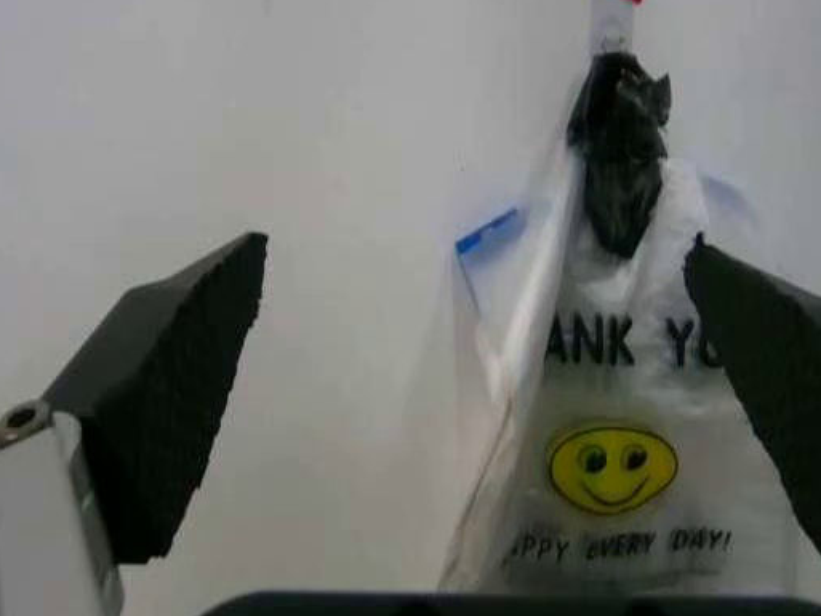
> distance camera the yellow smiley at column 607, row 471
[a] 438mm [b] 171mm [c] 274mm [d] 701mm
a
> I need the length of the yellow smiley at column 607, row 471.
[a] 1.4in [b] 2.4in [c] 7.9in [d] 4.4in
d
